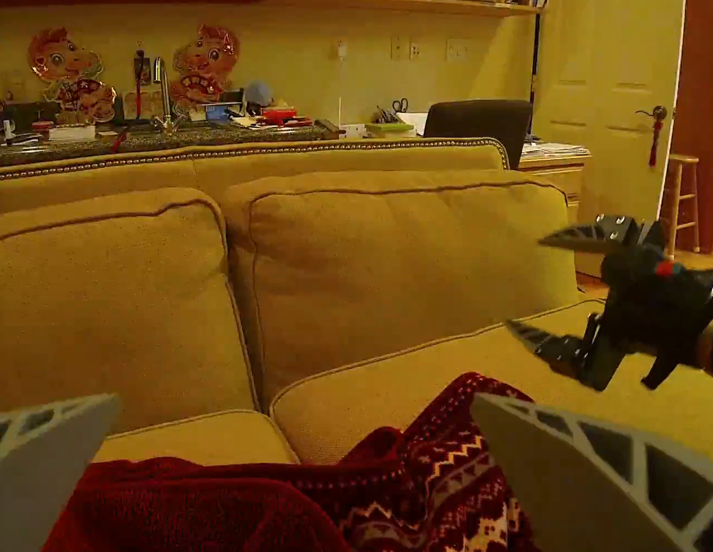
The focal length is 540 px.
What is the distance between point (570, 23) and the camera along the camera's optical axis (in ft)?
8.805

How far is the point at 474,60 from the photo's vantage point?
2673 millimetres

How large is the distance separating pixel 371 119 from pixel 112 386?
212.6 centimetres

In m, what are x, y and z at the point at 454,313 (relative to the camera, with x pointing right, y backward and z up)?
(0.150, -0.812, -0.057)

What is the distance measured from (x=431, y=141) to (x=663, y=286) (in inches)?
31.96

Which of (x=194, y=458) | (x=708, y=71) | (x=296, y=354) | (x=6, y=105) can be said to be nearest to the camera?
(x=194, y=458)

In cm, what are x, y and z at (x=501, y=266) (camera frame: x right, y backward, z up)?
(23.4, -86.9, 1.4)

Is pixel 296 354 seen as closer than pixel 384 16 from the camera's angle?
Yes

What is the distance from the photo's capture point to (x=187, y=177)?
83.9cm

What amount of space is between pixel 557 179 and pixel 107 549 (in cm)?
240.4

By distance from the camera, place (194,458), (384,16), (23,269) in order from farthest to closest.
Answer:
(384,16) → (23,269) → (194,458)

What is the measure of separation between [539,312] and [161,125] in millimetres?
1511

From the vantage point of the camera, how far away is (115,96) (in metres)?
1.960

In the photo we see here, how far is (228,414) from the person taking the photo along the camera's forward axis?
62.7cm

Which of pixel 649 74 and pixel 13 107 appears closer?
pixel 13 107

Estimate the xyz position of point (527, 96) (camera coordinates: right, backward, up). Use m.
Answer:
(0.949, -2.923, 0.976)

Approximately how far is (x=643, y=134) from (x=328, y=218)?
2.383 m

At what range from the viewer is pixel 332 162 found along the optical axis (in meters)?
0.978

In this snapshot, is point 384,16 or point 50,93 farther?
point 384,16

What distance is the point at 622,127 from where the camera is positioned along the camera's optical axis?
2.642 m

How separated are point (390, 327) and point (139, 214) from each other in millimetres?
381

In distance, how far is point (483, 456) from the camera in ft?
1.486

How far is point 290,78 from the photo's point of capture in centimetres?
226.8
